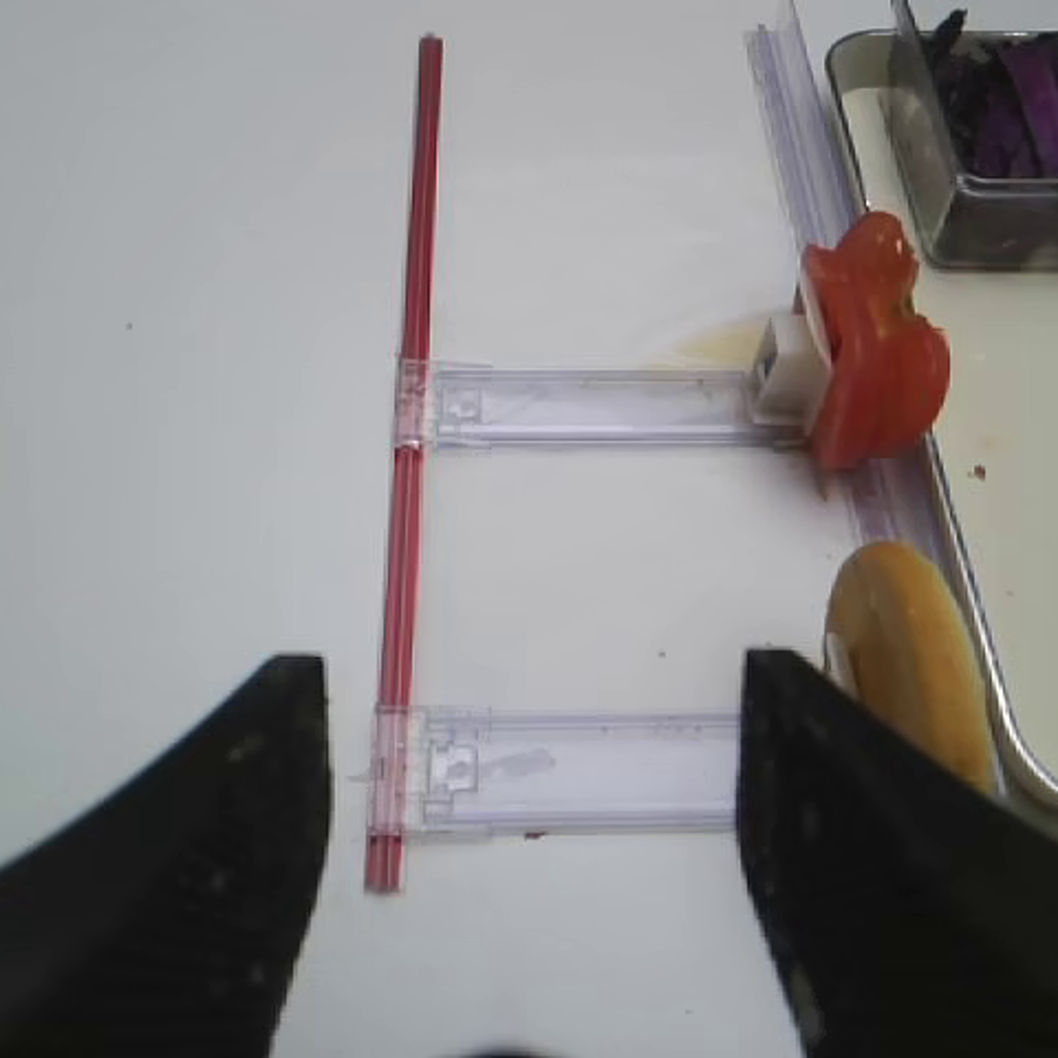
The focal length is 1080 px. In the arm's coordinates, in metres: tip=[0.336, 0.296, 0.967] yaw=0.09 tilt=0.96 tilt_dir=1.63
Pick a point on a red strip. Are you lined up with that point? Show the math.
Red strip: at (406, 501)
Where the gripper would land if lowered straight down: (492, 1008)
Error right in the image: about -0.032 m
Error up in the image: about 0.164 m
Image right, in the arm's axes = (cos(yaw), sin(yaw)) = (cos(0.09), sin(0.09)) = (0.996, 0.090)
Image up, in the arm's axes = (-sin(yaw), cos(yaw)) = (-0.090, 0.996)
Move = error right * image right + error up * image up = -0.032 * (0.996, 0.090) + 0.164 * (-0.090, 0.996) = (-0.047, 0.160) m
Target = tip + move = (0.336, 0.296) + (-0.047, 0.160) = (0.289, 0.456) m
Distance to move = sqrt((-0.047)^2 + 0.160^2) = 0.167 m
Lined up (within 0.02 m)? 0.167 >= 0.02, so no
